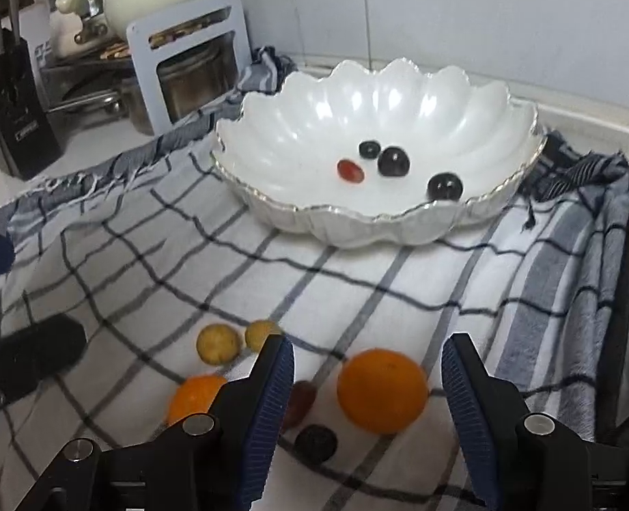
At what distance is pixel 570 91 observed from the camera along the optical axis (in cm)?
35.1

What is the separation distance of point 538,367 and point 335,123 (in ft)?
1.065

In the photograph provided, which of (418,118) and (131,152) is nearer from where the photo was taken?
(418,118)

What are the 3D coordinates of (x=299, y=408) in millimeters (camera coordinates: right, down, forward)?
(-10, 82, 216)

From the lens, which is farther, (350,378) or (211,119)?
(211,119)

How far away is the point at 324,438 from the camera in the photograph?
200mm

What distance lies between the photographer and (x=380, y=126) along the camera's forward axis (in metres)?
0.431

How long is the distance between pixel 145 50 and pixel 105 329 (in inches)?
12.36

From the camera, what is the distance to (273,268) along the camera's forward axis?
12.37 inches

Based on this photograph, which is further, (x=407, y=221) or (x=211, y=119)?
(x=211, y=119)

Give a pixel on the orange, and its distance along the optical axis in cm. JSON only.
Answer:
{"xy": [382, 391], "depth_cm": 19.3}

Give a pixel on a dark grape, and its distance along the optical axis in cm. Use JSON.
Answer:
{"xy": [315, 441], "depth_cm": 20.1}

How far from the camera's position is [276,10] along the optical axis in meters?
0.506

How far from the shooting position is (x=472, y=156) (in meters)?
0.368

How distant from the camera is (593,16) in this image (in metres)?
0.285

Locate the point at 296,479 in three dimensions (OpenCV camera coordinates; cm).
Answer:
(-1.2, 11.5, 19.5)

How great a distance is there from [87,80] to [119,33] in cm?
27.7

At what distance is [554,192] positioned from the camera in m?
0.315

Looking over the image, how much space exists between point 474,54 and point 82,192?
479mm
